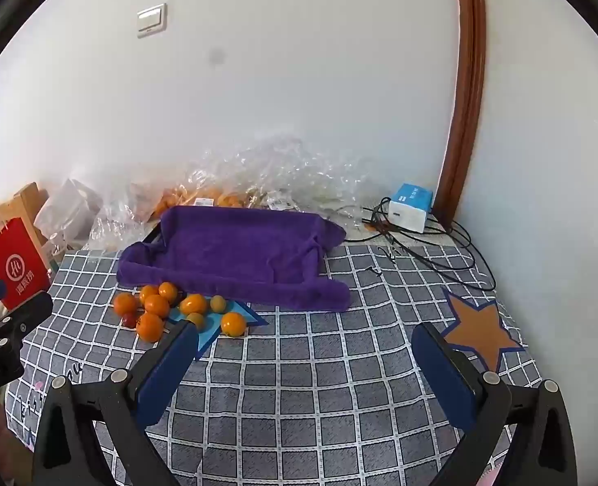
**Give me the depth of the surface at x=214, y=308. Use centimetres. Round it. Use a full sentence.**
In this image, the depth of the surface at x=214, y=308 is roughly 33 centimetres.

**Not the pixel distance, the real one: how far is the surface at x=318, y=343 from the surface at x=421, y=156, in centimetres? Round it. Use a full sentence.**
distance from the surface at x=318, y=343 to the surface at x=421, y=156 is roughly 55 centimetres

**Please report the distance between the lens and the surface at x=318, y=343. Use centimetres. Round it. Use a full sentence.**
The depth of the surface at x=318, y=343 is 30 centimetres.

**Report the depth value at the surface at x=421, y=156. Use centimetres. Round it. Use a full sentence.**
Relative to the camera, the surface at x=421, y=156 sits at a depth of 59 centimetres.

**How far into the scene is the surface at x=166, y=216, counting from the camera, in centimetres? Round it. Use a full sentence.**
From the lens, the surface at x=166, y=216 is about 49 centimetres away.

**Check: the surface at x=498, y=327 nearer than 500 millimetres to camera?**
yes

